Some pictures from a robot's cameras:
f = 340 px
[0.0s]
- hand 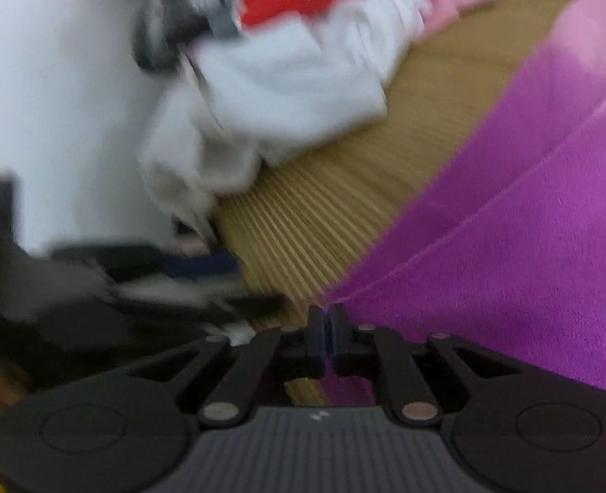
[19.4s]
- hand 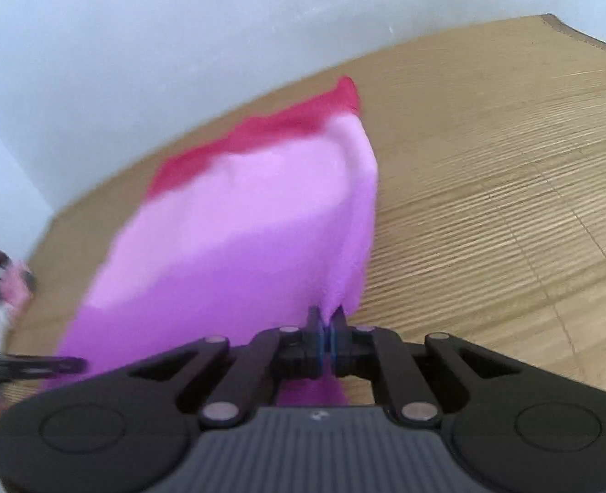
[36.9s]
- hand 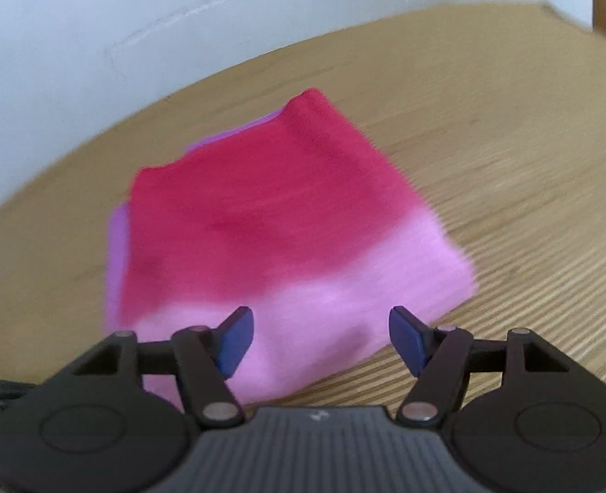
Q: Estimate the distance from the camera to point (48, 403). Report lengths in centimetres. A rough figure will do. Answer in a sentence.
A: That's 5 cm.
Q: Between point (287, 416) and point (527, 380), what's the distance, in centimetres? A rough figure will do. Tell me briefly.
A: Roughly 5 cm in a straight line.
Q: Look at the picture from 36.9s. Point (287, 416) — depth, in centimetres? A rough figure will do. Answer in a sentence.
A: It's 6 cm away.
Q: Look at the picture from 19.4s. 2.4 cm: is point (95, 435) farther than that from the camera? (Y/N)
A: Y.
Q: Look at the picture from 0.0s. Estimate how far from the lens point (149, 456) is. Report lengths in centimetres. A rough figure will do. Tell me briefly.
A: 5 cm.
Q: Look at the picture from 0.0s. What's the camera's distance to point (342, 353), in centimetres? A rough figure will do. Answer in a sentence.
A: That's 10 cm.
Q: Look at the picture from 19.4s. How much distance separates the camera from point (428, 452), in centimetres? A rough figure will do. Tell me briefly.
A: Looks like 5 cm.
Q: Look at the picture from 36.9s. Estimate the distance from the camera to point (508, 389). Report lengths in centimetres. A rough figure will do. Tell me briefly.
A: 6 cm from the camera.
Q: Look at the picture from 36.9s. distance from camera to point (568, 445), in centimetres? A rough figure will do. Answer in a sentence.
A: I'd say 4 cm.
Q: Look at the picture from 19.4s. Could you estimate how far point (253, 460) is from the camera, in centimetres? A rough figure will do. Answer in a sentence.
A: I'd estimate 5 cm.
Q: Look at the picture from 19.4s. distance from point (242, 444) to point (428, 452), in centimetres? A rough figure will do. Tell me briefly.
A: 3 cm or so.
